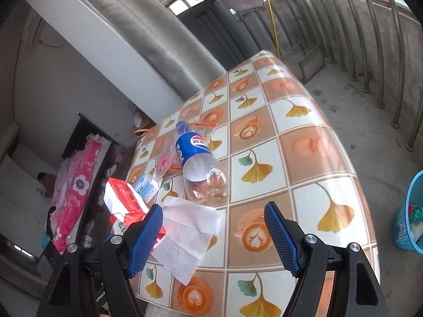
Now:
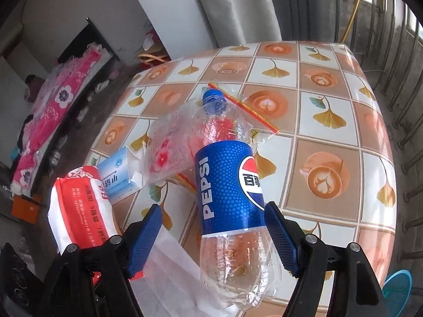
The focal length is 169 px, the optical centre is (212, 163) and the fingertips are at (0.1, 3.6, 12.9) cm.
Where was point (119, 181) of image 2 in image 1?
[145, 187]
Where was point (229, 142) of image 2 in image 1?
[186, 133]
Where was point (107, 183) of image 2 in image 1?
[138, 192]
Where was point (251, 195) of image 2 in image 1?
[198, 145]
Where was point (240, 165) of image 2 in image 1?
[190, 138]
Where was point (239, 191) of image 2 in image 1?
[192, 146]
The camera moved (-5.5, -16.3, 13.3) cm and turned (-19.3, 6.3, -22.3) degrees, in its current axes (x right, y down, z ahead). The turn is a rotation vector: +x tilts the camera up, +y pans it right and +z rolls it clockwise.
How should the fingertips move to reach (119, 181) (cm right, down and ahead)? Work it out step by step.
In image 1: (145, 187)
Lens distortion: large, but it has little effect on this depth
Without the rotation = (145, 187) rotated by (19.3, -6.3, 22.3) degrees = (127, 97)
Disparity in y = 97 - 181 = -84 px
Pixels from centre = 97 - 163 = -66 px
Depth = (focal length * move down - pixels from centre * move ahead) / disparity = (169 * (-16.3) - (-66) * 13.3) / (-84) = (-2754.7 - (-877.8)) / (-84) = -1876.9 / (-84) = 22.3 cm
Right of the camera: about -13.7 cm
Down from the camera: about 2.7 cm
Offset = (right, down, depth) - fingertips = (-13.7, 2.7, 22.3) - (0.1, 3.6, 12.9) = (-13.8, -0.9, 9.4) cm
If I closed now, would that point be between the fingertips? no
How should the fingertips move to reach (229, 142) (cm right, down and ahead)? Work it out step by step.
In image 1: (186, 133)
Lens distortion: small
Without the rotation = (186, 133) rotated by (19.3, -6.3, 22.3) degrees = (190, 55)
Disparity in y = 55 - 142 = -87 px
Pixels from centre = 55 - 163 = -108 px
Depth = (focal length * move down - pixels from centre * move ahead) / disparity = (169 * (-16.3) - (-108) * 13.3) / (-87) = (-2754.7 - (-1436.4)) / (-87) = -1318.3 / (-87) = 15.2 cm
Right of the camera = (x - centre x) * depth / focal length = (229 - 212) * 15.2 / 169 = 1.5 cm
Down from the camera = (y - centre y) * depth / focal length = (142 - 163) * 15.2 / 169 = -1.9 cm
Offset = (right, down, depth) - fingertips = (1.5, -1.9, 15.2) - (0.1, 3.6, 12.9) = (1.4, -5.5, 2.3) cm
If I closed now, would that point be between the fingertips? no
